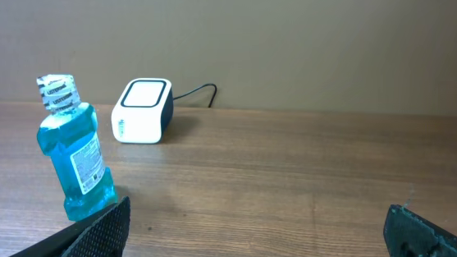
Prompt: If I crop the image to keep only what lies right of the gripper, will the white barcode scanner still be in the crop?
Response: no

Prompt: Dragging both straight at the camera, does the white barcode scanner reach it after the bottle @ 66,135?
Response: yes

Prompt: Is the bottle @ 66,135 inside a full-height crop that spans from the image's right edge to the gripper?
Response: no

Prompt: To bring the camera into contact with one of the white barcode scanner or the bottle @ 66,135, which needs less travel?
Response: the bottle

